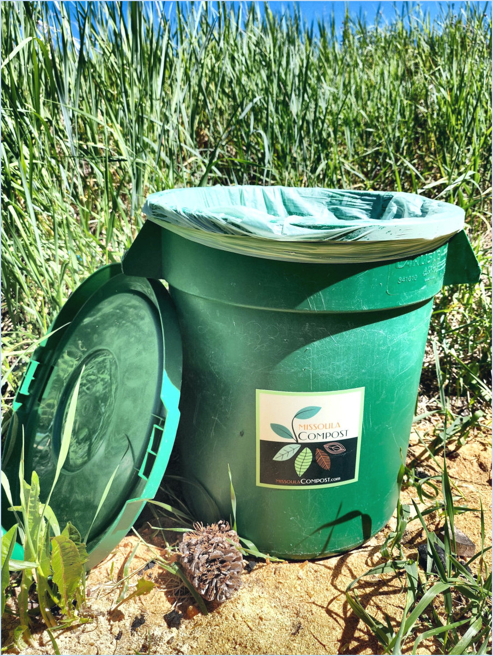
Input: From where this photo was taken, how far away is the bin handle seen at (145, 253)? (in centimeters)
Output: 90.8 centimeters
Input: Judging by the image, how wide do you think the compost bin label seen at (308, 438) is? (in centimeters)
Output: 12.2 centimeters
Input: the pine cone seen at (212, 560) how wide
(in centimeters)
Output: 7.1 centimeters
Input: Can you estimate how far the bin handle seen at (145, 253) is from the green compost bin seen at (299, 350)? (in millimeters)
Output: 249 millimeters
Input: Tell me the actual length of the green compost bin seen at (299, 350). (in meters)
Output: 0.445 meters
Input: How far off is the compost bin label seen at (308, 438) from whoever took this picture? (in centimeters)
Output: 84.3 centimeters
